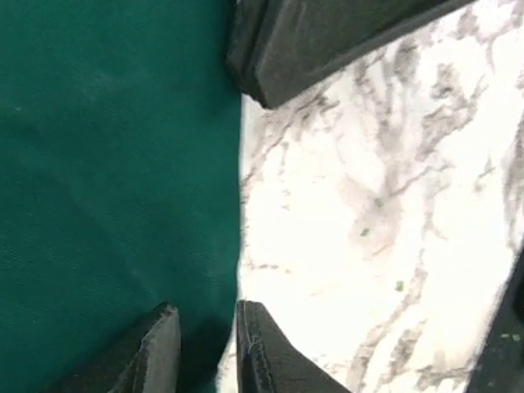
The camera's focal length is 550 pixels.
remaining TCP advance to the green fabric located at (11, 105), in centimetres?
Something like 4.0 centimetres.
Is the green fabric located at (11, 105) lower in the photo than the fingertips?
No.
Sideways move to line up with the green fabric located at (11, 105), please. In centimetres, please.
That's 5.1 centimetres left.
